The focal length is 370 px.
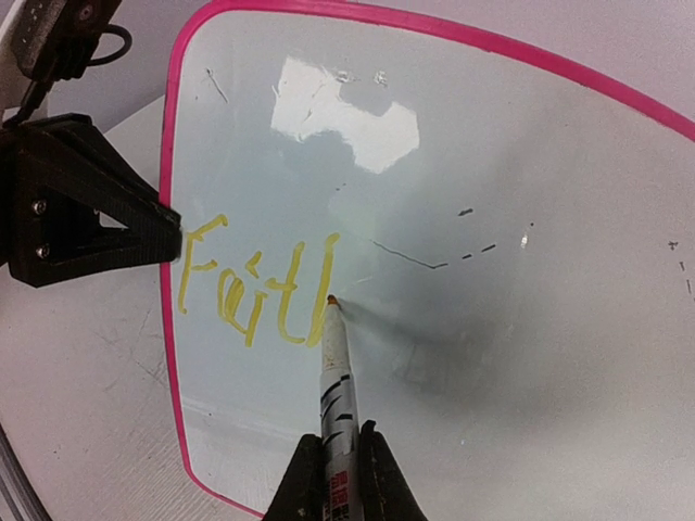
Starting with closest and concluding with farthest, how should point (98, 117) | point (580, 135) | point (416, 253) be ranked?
point (580, 135), point (416, 253), point (98, 117)

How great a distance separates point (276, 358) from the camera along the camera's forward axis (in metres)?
0.151

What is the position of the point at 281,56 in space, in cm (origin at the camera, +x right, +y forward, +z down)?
(-1.7, 10.1, -6.2)

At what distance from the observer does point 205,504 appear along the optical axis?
0.245 m

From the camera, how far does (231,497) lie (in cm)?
22.3

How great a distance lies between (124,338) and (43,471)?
16.4 centimetres

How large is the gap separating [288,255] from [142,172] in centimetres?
39.6

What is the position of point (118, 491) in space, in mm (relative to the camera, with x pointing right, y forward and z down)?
(-189, 242, 196)

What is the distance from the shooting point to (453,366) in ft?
0.425

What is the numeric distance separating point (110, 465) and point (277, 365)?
0.242 metres

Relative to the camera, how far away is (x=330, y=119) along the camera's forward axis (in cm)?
10.6

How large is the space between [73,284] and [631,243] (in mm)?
463

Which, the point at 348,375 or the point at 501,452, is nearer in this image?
the point at 348,375

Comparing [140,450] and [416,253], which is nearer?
[416,253]

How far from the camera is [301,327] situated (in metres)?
0.140

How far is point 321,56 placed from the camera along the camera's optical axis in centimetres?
9.9

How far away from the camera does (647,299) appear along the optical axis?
0.328ft

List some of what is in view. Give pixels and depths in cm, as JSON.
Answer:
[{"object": "whiteboard", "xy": [510, 326], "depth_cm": 11.7}, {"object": "marker", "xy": [337, 375], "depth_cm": 10.5}]
